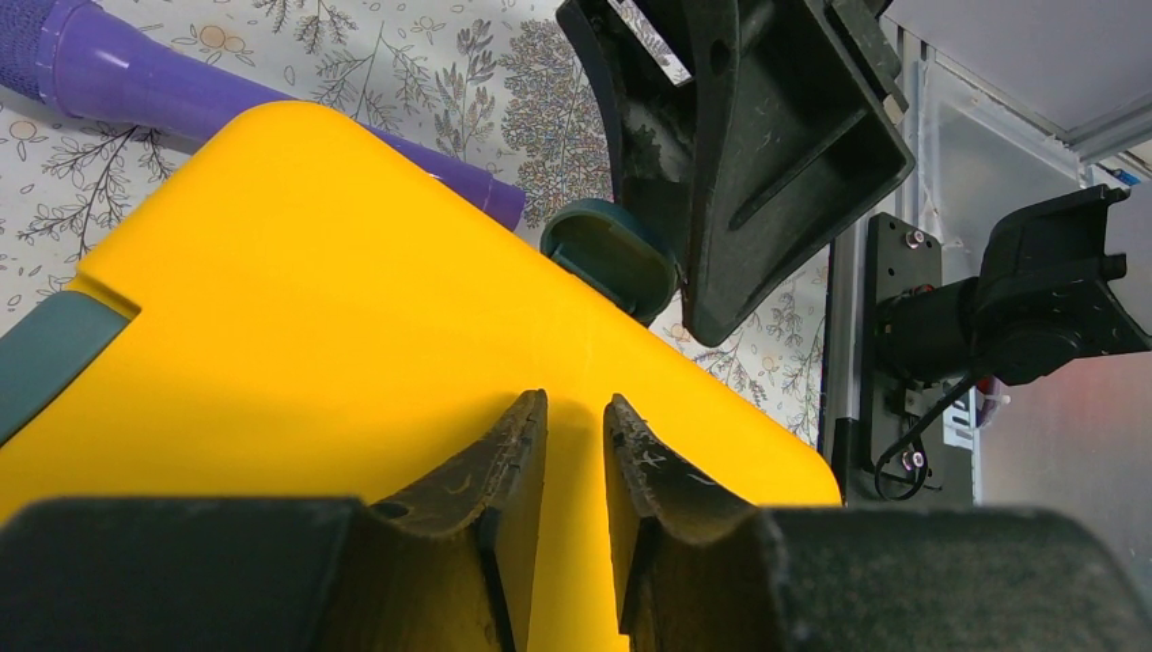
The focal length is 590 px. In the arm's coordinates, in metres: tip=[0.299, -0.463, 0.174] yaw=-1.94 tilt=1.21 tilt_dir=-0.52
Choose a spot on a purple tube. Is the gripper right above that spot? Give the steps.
Purple tube: pixel (113, 78)
Where the gripper would land: (560, 410)
Offset right in the picture ≈ -0.158 m
Offset up in the picture ≈ 0.143 m
Picture right, in the arm's axes = (cos(yaw), sin(yaw)) = (cos(-1.94), sin(-1.94)) = (-0.361, -0.933)
Picture up, in the arm's axes = (-sin(yaw), cos(yaw)) = (0.933, -0.361)
Move = offset right * picture right + offset up * picture up = -0.158 * (-0.361, -0.933) + 0.143 * (0.933, -0.361) = (0.190, 0.096) m
New position = tip + move = (0.299, -0.463) + (0.190, 0.096) = (0.489, -0.367) m
Length of the move = sqrt(0.190^2 + 0.096^2) = 0.213 m
Lined up (within 0.02 m)? 0.213 >= 0.02, so no
